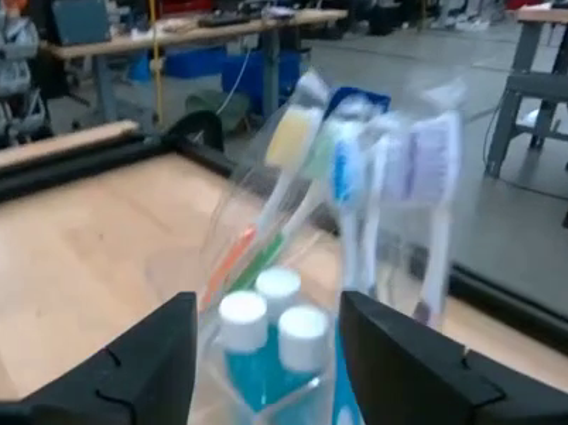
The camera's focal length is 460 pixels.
gripper pushed 18 cm where it points... still short of the blue bottle at (242, 307)?
Answer:
no
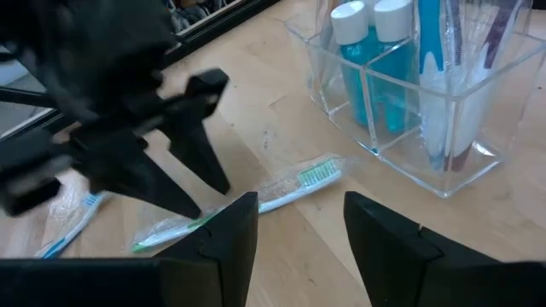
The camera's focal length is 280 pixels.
gripper pushed 5 cm where it points... still short of the blue bottle at (357, 43)?
Answer:
yes
